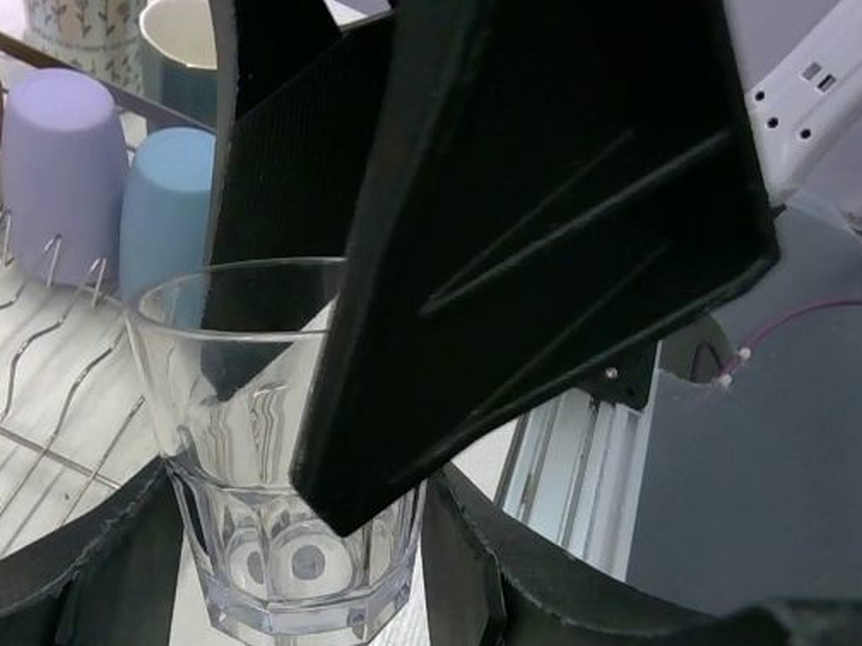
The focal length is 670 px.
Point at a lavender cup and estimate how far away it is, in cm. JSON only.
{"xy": [62, 149], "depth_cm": 34.2}
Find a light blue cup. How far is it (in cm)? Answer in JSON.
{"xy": [165, 205], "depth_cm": 33.9}
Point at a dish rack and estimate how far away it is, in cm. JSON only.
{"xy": [9, 428], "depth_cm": 38.9}
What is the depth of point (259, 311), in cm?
15.5
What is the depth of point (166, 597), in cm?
12.4
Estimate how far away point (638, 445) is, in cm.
48.5
